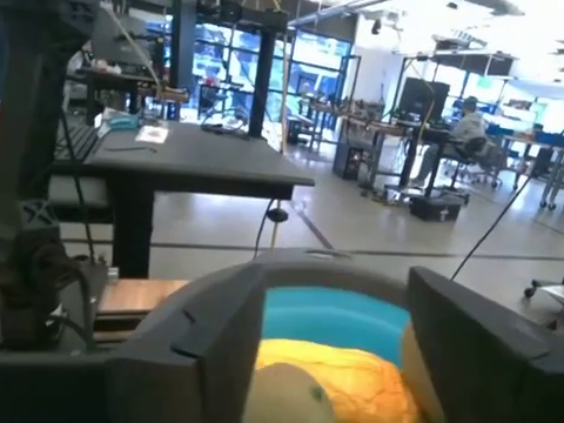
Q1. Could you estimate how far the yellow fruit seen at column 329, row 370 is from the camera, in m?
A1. 0.199 m.

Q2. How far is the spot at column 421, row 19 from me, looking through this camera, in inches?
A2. 195.0 in.

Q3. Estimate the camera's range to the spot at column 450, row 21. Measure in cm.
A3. 484.6 cm.

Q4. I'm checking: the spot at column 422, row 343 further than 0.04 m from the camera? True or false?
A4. True.

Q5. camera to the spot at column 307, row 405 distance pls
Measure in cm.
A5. 15.2 cm.

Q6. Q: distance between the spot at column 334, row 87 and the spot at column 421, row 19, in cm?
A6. 143.9 cm.

